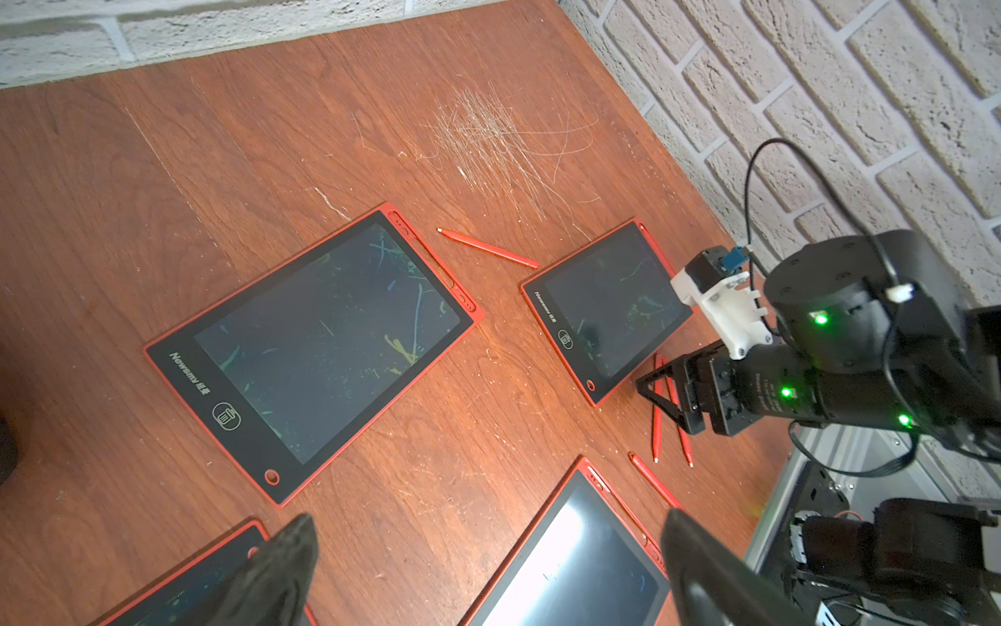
Q1. Looking at the tablet seen at (287, 366), how wide is it? (Unit: metres) Reply in plain English.
A1. 0.141 m wide.

